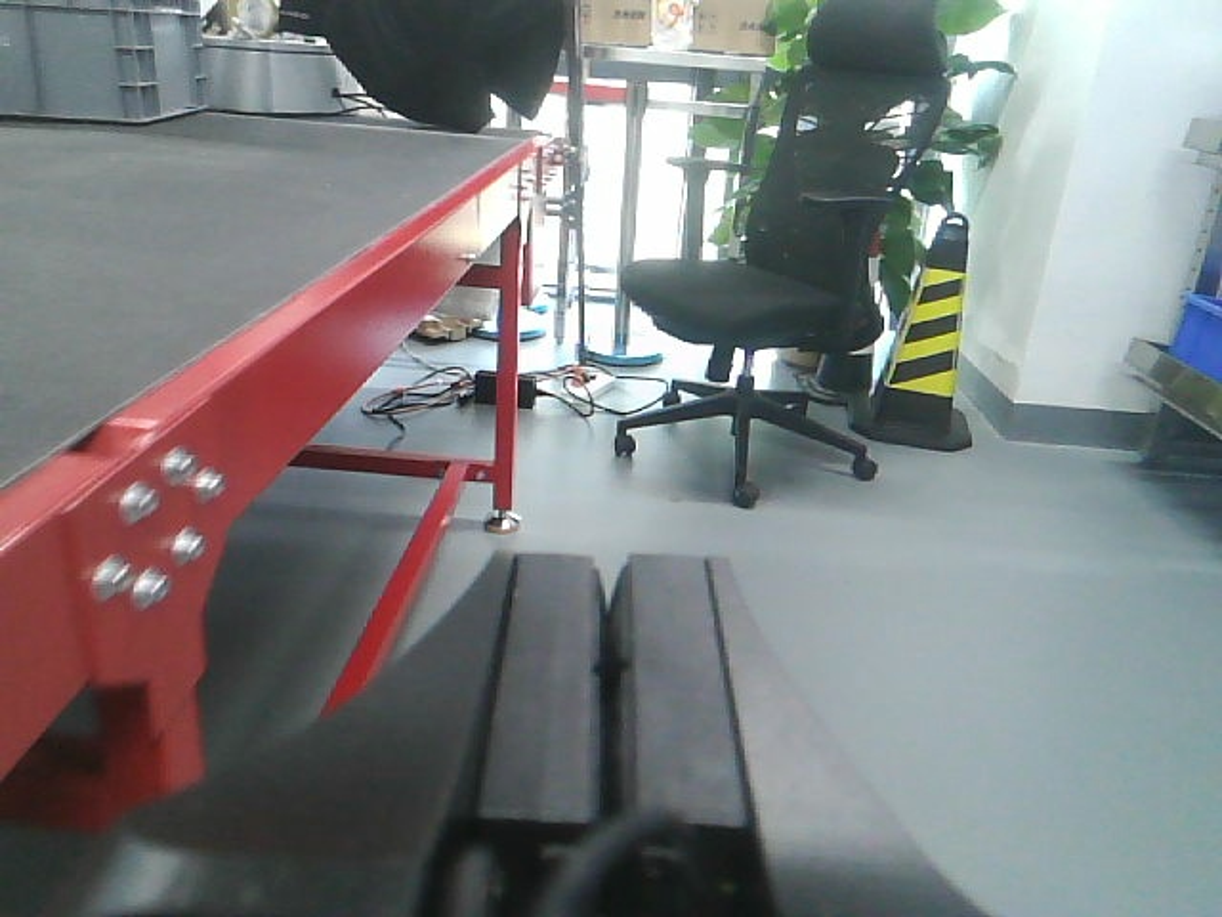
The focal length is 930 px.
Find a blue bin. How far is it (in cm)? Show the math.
Position in the image: (1198, 339)
Opposite edges: (1196, 295), (1196, 367)
Apparent span = 367 - 295 = 72 px
True span ~ 16.9 cm
Depth = focal length * true span / apparent span = 930 * 16.9 / 72 = 218.3 cm
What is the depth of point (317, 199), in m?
1.121
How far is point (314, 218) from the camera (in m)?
1.018
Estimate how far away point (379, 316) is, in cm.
84.9
